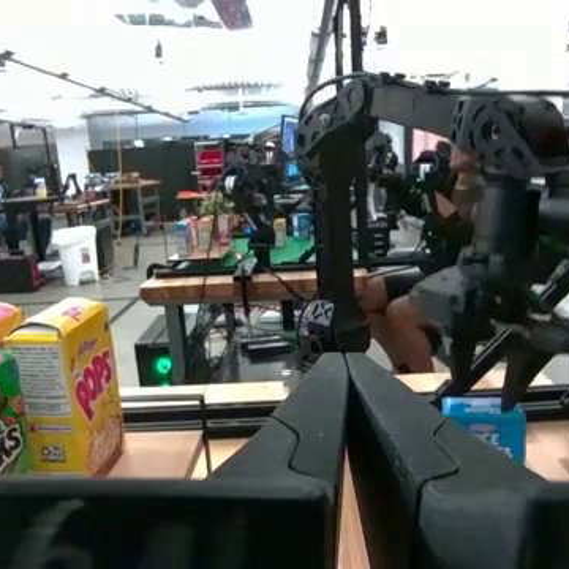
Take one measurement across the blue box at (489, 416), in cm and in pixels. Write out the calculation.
True size ≈ 7.2 cm
Endpoints: (458, 397), (525, 438)
Size in the image = sqrt((525 - 458)^2 + (438 - 397)^2) = 79 px
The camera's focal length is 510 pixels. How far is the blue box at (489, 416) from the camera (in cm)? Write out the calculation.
Depth = focal length * true size / size in the image = 510 * 7.2 / 79 = 46.5 cm
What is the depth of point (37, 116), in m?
5.033
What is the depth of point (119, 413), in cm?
41.0
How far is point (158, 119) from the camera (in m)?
5.183
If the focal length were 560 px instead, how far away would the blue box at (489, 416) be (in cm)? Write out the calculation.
Depth = focal length * true size / size in the image = 560 * 7.2 / 79 = 51.0 cm
